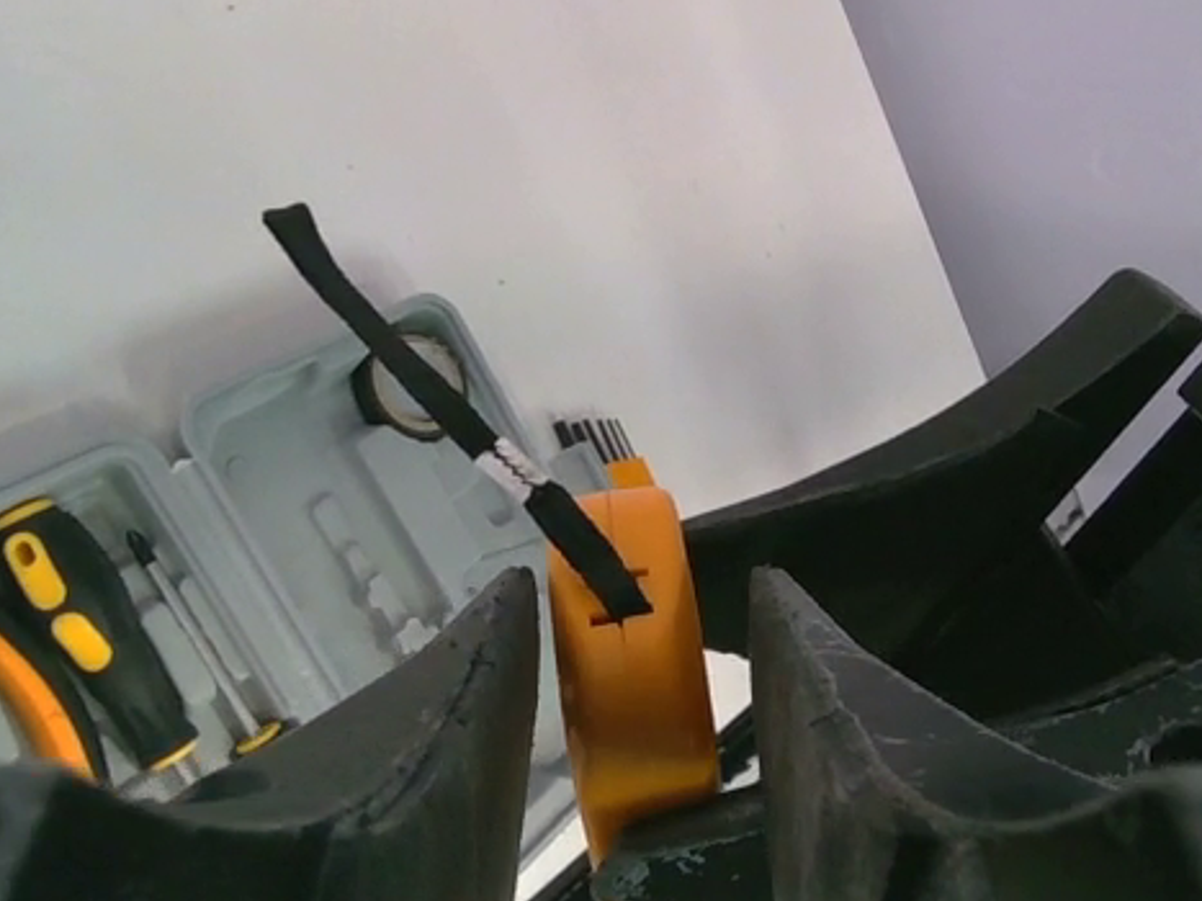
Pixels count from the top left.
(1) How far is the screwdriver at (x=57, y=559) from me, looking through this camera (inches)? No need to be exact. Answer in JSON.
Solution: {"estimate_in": 11}
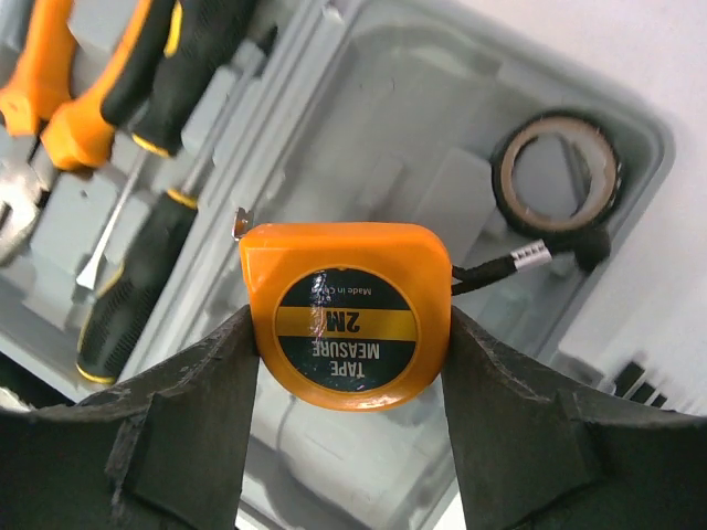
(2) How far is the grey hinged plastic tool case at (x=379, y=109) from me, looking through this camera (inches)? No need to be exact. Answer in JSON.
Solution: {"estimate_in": 6}
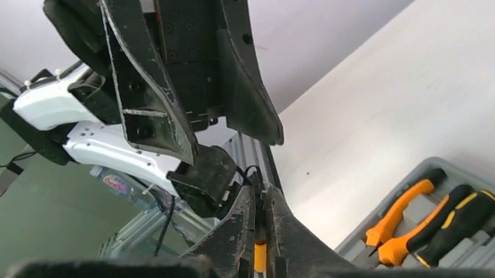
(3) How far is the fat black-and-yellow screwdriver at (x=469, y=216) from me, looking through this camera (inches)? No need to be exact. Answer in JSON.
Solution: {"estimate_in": 12}
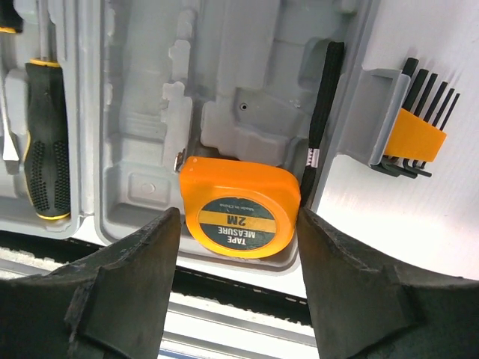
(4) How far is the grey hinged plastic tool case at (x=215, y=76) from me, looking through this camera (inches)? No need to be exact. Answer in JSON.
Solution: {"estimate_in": 6}
